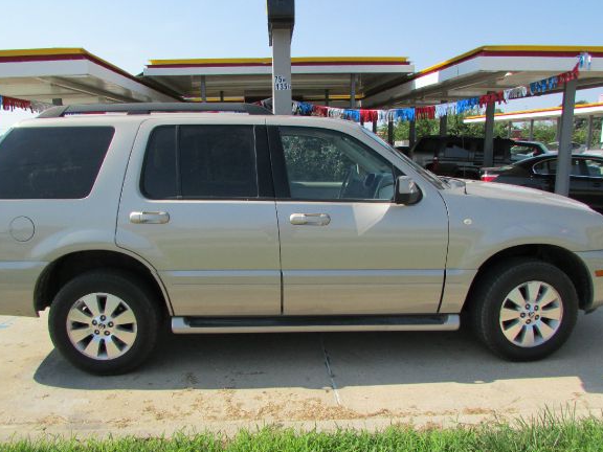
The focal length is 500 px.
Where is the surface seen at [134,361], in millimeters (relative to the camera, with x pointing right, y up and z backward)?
(-1270, -1031, -3744)

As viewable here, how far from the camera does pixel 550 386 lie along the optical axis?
141 inches

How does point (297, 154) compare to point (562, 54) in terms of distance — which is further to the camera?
point (562, 54)

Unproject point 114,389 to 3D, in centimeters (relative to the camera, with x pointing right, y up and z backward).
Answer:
(-136, -119, -358)

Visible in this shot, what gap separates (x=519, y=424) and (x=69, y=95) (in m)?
15.3

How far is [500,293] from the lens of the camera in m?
3.78

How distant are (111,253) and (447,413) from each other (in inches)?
104

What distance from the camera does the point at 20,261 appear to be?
3.57 m

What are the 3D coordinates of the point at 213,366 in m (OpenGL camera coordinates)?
(-0.71, -1.13, -3.95)

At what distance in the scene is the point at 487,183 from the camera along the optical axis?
4514 mm

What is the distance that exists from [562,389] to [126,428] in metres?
2.97

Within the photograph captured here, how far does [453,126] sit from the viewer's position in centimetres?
4381

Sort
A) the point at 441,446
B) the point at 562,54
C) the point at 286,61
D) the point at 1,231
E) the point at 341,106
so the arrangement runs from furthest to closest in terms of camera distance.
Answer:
1. the point at 341,106
2. the point at 562,54
3. the point at 286,61
4. the point at 1,231
5. the point at 441,446

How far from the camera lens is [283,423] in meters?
3.08

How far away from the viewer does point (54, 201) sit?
3.58 m

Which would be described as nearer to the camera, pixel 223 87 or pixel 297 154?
pixel 297 154

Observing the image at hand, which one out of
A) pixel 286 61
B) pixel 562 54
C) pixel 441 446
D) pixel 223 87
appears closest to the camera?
pixel 441 446

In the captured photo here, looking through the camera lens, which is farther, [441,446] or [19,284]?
[19,284]

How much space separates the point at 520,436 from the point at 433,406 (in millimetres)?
660

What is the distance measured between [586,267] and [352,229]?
74.1 inches

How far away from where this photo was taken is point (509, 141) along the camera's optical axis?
16829 millimetres

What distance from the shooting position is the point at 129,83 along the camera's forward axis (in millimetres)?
13314

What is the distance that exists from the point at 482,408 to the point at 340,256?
138 cm
